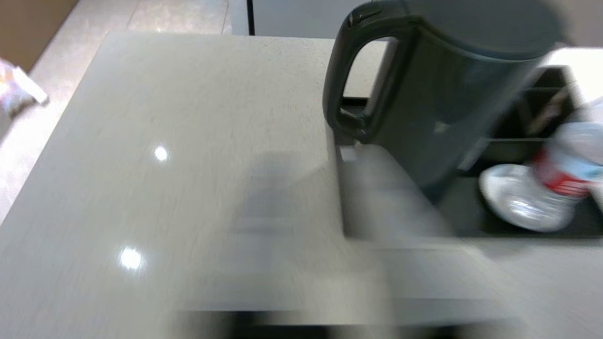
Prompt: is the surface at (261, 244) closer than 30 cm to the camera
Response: No

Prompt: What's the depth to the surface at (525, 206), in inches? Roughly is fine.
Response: 18 in

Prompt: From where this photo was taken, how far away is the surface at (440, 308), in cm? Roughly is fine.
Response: 39 cm

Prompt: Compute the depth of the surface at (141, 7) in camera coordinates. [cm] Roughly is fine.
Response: 208 cm

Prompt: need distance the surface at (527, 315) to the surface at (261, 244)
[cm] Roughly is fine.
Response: 32 cm

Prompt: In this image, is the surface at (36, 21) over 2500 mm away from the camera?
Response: No

